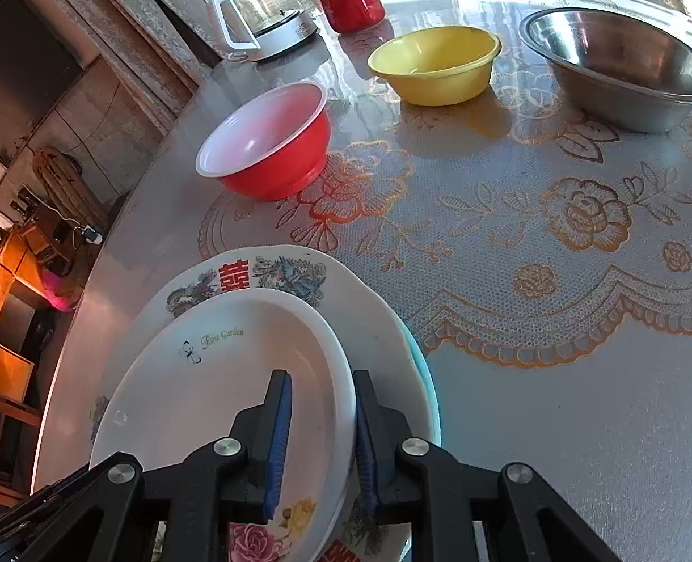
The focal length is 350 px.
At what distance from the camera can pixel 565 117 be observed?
0.645ft

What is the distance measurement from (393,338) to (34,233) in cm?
240.0

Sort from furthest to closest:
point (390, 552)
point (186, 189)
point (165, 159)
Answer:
1. point (165, 159)
2. point (186, 189)
3. point (390, 552)

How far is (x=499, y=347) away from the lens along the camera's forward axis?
143mm

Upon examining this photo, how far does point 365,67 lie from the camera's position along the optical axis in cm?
33.9

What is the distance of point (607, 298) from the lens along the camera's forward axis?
0.131m

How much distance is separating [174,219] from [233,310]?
0.681 ft

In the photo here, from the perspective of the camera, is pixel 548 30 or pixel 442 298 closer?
pixel 442 298

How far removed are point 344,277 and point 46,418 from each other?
35.7 centimetres

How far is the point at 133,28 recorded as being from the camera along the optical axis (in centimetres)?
69.1

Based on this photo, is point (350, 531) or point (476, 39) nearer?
point (350, 531)

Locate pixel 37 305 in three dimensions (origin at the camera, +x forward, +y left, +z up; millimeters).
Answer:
(1908, 2384, -187)

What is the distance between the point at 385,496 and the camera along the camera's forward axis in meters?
0.067

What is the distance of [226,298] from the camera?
0.159 metres

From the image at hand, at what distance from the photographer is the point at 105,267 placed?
0.332 meters

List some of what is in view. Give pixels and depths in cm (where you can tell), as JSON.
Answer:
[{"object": "yellow bowl", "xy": [436, 58], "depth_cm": 27.0}, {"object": "red bowl", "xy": [269, 146]}, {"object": "steel bowl", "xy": [620, 67]}]

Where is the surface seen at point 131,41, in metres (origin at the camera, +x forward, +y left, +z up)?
(0.729, 0.639, 0.750)
